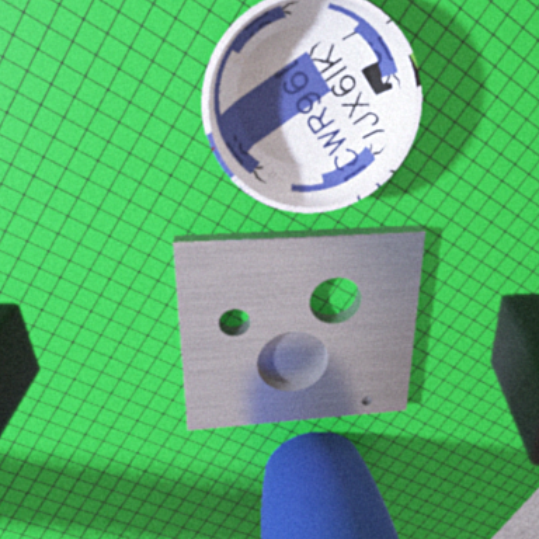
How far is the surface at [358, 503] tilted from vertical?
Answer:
2°
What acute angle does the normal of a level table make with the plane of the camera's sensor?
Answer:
63°
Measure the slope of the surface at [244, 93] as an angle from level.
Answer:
0°
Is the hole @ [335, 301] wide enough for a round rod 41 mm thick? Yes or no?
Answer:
no
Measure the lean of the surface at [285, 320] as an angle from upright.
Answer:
90°
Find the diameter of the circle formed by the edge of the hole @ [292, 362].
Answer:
37 mm
